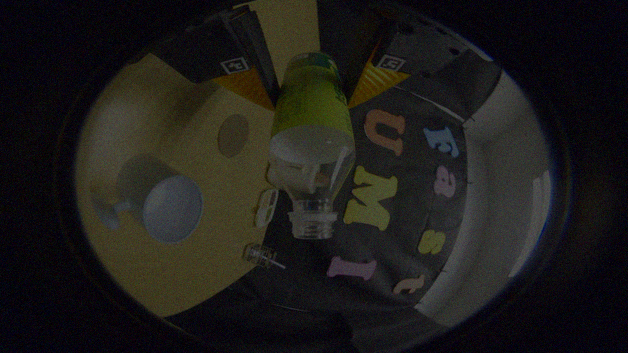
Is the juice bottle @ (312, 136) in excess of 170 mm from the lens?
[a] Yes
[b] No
[b] No
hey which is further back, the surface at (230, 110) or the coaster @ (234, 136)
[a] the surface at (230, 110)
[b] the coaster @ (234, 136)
[b] the coaster @ (234, 136)
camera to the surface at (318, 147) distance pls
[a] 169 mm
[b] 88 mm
[b] 88 mm
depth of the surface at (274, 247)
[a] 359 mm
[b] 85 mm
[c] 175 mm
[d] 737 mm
[d] 737 mm
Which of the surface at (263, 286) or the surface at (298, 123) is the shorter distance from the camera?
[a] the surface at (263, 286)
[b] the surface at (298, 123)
[b] the surface at (298, 123)
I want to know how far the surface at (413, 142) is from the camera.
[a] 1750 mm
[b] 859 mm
[b] 859 mm
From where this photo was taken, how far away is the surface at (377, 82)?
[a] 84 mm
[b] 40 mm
[a] 84 mm
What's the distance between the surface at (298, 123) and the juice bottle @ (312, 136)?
12 mm.
